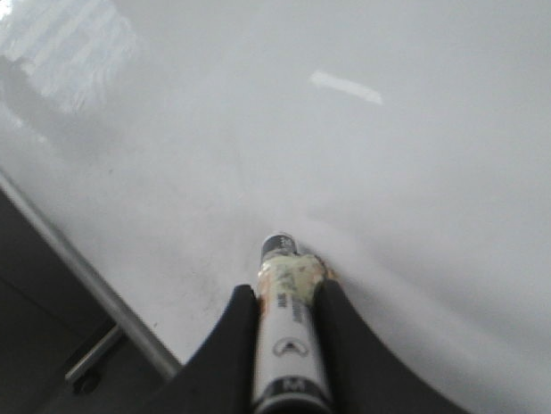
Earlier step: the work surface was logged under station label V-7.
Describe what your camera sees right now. I see a pale, smooth surface, a little blurry, with a light reflection at the upper left. A white pen-like object with dark lettering points up into the view from the bottom, between two dark shapes that look like my gripper fingers. At the lower left, the surface ends at an edge, with a dark area beyond it.
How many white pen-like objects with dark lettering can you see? I can see one.
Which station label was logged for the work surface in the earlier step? The work surface was logged under station label V-7.
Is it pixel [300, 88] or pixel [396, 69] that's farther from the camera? pixel [300, 88]
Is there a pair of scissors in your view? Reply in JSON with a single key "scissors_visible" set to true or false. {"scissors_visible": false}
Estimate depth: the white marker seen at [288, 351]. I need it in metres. 0.078
